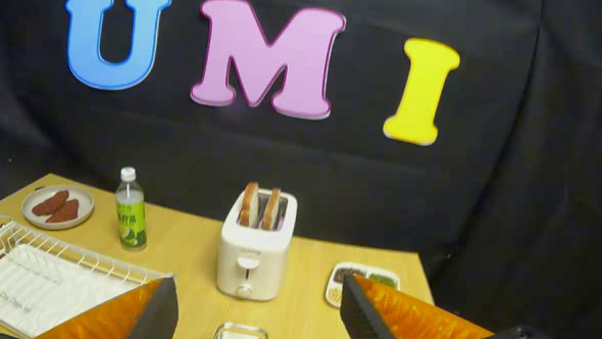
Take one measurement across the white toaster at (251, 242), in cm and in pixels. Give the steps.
Physical size ≈ 10.8 cm
Edge pixels: (222, 236), (287, 250)
Size in pixels = sqrt((287 - 222)^2 + (250 - 236)^2) = 66 px
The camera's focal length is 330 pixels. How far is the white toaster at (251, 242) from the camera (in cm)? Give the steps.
Distance from the camera = focal length * physical size / size in pixels = 330 * 10.8 / 66 = 54.0 cm
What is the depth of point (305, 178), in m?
0.860
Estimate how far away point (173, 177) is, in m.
0.898
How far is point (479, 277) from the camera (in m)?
0.777
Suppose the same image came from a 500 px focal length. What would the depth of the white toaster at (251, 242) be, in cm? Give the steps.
Distance from the camera = focal length * physical size / size in pixels = 500 * 10.8 / 66 = 81.8 cm
